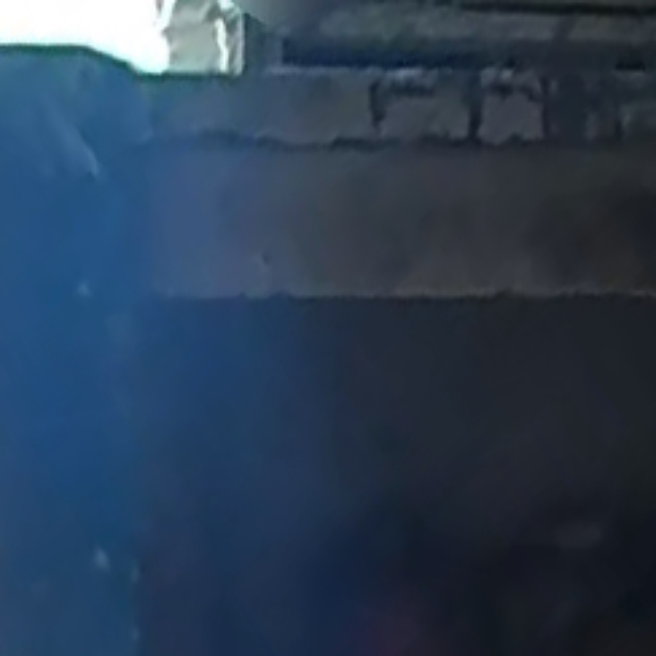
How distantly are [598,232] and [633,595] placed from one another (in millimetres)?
297

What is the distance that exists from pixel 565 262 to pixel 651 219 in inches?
1.26

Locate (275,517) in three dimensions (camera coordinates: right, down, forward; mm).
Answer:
(-29, 106, 895)

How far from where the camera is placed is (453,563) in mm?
868

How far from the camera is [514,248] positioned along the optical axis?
49.5cm

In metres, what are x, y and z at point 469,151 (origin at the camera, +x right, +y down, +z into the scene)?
(0.042, -0.052, 0.483)

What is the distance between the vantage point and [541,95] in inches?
18.94

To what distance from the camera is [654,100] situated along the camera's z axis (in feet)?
1.572

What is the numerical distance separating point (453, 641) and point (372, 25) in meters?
0.486

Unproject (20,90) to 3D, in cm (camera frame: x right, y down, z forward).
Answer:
(-8.5, -6.6, 47.1)

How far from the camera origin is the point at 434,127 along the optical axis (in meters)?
0.482

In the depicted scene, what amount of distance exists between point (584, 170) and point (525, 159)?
0.061ft

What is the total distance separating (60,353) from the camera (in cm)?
47.5

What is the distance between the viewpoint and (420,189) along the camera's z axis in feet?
1.596

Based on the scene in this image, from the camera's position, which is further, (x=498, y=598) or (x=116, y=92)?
(x=498, y=598)

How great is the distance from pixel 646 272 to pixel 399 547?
1.291ft

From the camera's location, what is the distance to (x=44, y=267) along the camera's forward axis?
0.474m

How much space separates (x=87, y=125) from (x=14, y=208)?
0.103ft

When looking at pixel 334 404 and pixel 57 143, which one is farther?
pixel 334 404

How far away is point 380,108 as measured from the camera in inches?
19.02
